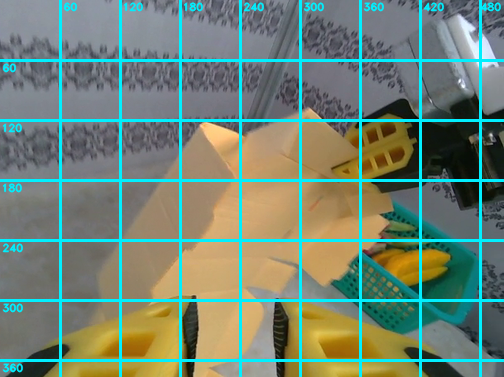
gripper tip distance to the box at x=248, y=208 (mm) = 146
